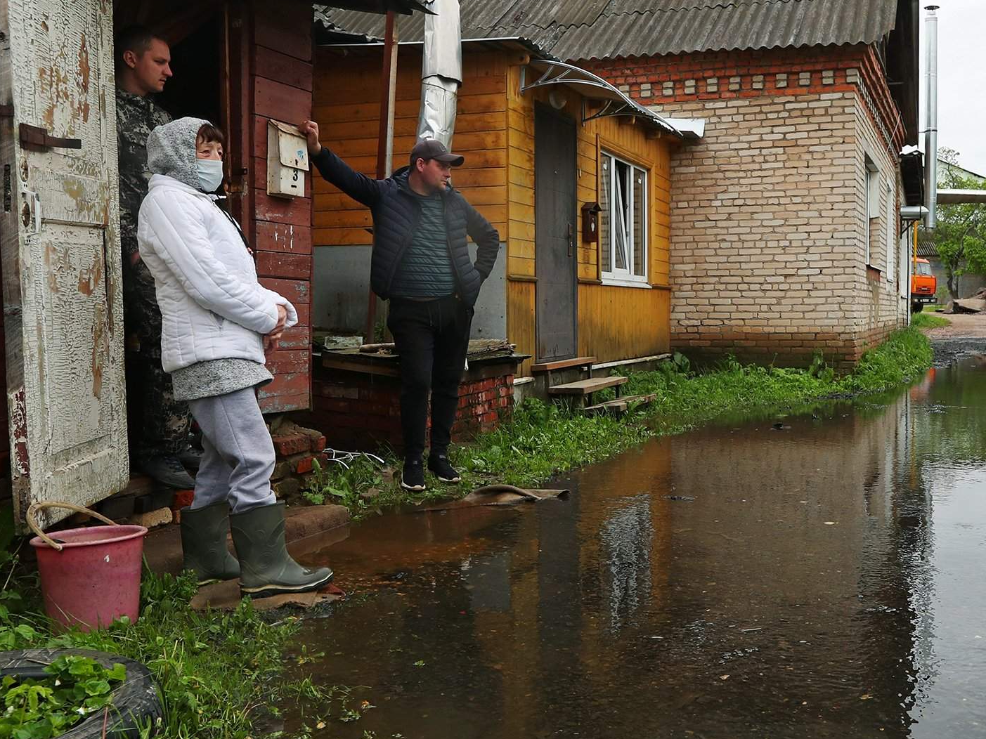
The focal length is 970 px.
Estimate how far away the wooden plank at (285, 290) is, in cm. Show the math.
Endpoints: (259, 282), (311, 287)
Actual span ≈ 28.2 cm
Apparent span = √((311 − 259)² + (287 − 282)²) = 52 px
Depth = focal length × actual span / apparent span = 970 × 28.2 / 52 = 526.0 cm
